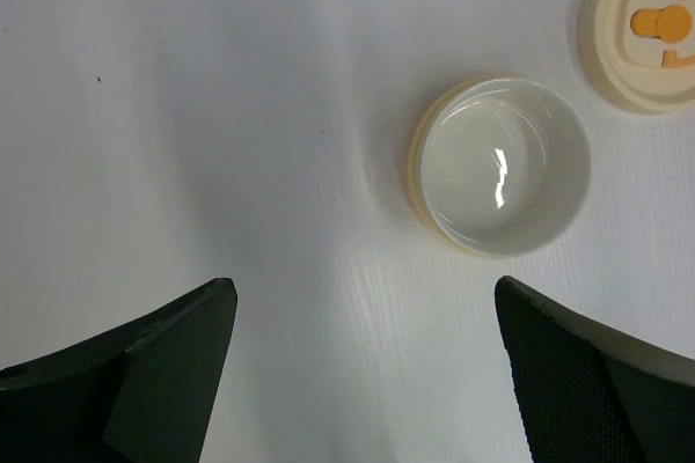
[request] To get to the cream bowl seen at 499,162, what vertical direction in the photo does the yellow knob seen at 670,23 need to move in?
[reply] down
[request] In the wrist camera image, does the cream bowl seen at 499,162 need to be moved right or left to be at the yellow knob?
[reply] right
